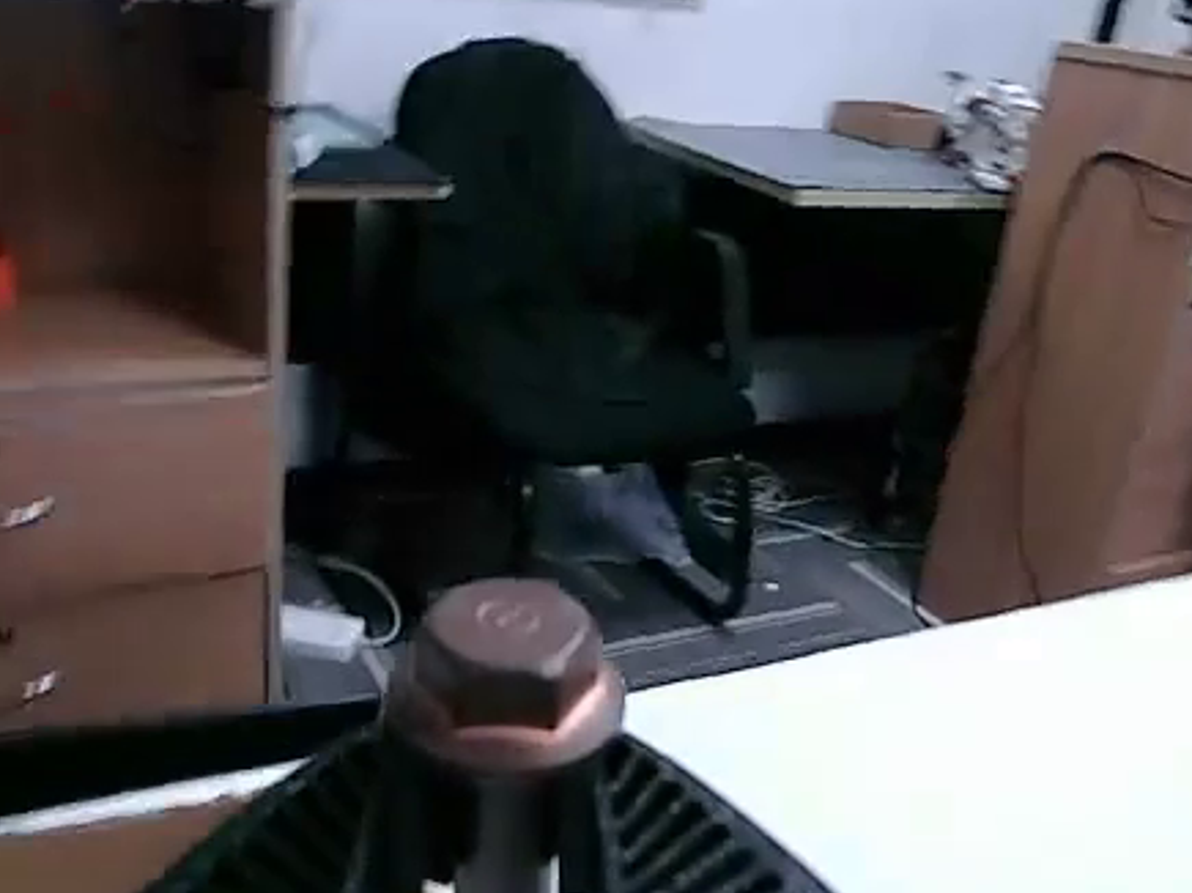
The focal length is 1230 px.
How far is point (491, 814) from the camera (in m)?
0.12
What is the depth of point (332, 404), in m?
2.00
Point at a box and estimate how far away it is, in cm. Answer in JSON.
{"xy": [891, 124], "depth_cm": 225.8}
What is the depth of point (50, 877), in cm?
35.3
